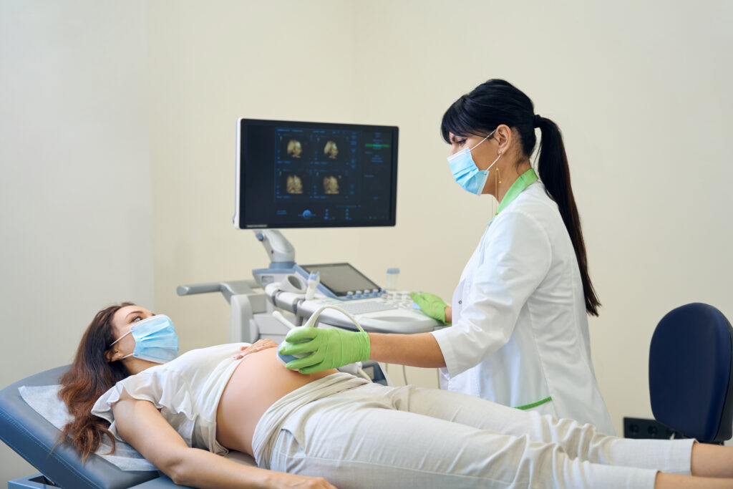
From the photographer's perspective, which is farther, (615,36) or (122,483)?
(615,36)

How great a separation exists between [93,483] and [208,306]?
1.61 metres

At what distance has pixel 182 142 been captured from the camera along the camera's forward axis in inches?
105

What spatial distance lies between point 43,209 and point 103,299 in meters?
0.35

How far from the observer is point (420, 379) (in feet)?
10.9

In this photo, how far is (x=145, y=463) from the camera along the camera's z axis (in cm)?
129

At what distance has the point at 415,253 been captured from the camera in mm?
3301

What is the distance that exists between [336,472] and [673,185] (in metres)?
1.95

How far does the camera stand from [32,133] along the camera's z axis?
1.90 metres

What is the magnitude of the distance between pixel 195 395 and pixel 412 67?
7.46 ft

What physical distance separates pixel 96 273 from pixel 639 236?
2.08 meters

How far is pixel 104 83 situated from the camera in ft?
6.75

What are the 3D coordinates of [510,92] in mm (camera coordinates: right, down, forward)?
(355, -373, 1552)

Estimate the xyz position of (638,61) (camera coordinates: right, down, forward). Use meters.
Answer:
(1.09, -0.73, 2.54)

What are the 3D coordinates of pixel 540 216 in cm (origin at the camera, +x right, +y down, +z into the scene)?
(40, -6, 146)

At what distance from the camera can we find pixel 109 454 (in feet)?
4.22

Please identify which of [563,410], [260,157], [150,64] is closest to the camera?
[563,410]

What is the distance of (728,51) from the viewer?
92.7 inches

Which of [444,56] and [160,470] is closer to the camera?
[160,470]

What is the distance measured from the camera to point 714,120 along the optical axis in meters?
2.40

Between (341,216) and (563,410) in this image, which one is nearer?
(563,410)

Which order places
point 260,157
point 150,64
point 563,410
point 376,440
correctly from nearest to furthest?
1. point 376,440
2. point 563,410
3. point 260,157
4. point 150,64

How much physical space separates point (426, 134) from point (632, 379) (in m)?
1.49
